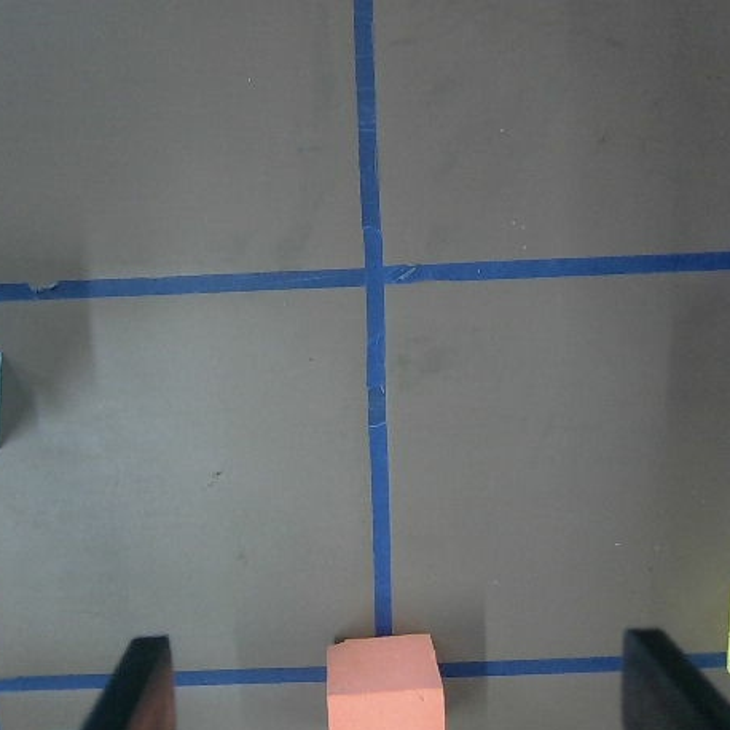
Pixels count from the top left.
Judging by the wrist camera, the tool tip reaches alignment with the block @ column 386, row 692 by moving down.
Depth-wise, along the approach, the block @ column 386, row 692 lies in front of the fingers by 211 mm.
